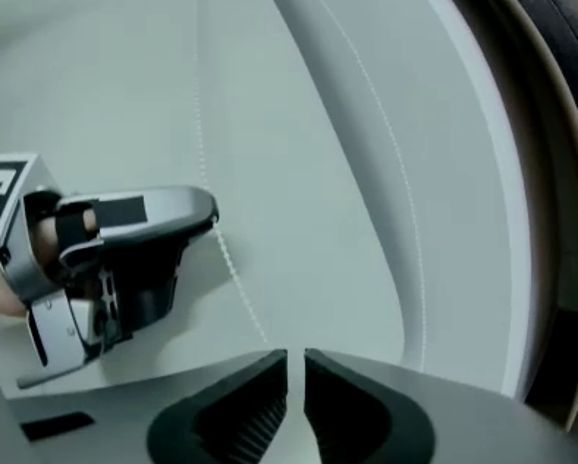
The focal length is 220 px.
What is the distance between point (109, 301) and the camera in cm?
14.1

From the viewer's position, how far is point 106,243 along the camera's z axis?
0.109 m

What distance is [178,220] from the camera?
0.135 meters

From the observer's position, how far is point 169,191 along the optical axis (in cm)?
13.4

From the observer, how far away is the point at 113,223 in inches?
4.44
